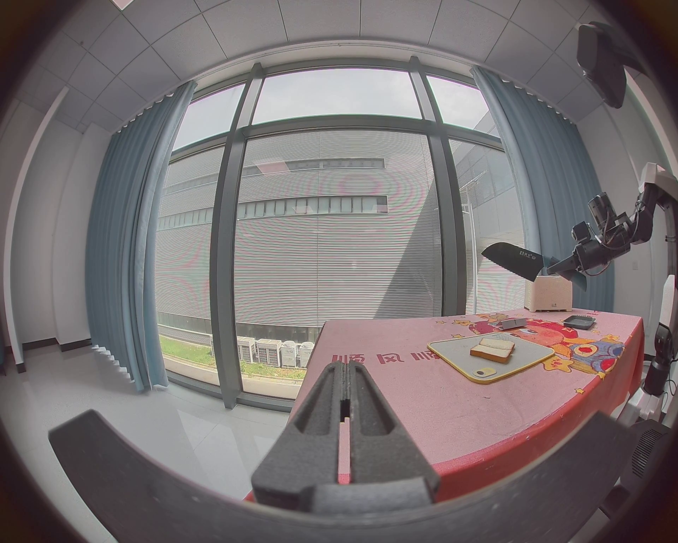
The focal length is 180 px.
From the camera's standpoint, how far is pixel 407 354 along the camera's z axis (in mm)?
355

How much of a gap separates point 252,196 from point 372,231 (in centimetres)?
85.1

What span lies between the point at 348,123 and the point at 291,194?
0.676 meters

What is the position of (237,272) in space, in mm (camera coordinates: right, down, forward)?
(-679, 7, 1149)

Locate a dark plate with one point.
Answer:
[578, 322]

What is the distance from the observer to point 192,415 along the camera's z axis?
76.4 cm

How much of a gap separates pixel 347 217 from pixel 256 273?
0.689 meters

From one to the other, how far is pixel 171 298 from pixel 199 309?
1.052 feet

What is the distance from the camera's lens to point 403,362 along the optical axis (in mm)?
321

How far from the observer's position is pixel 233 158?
105.6 cm

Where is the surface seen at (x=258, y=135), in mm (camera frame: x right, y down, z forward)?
(-610, -1035, 1143)

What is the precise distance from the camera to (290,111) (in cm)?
114.6

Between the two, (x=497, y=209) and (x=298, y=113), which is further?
(x=298, y=113)

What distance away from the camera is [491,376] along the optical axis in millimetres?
217

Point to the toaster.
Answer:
(548, 292)

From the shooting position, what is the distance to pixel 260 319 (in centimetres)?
113.6

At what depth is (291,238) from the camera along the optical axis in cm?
113.5
